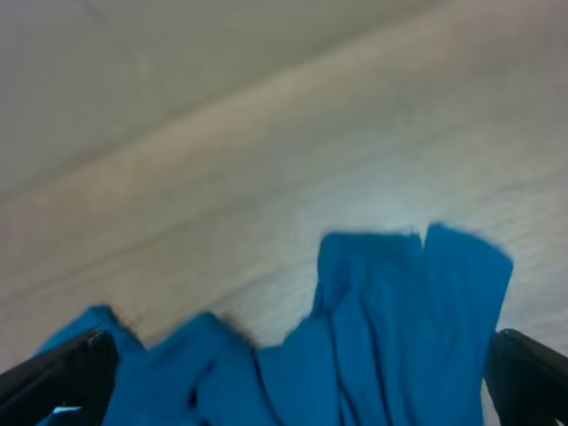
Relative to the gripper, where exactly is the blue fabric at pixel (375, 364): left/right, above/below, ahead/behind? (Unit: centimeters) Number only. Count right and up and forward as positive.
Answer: [+7, -21, +19]
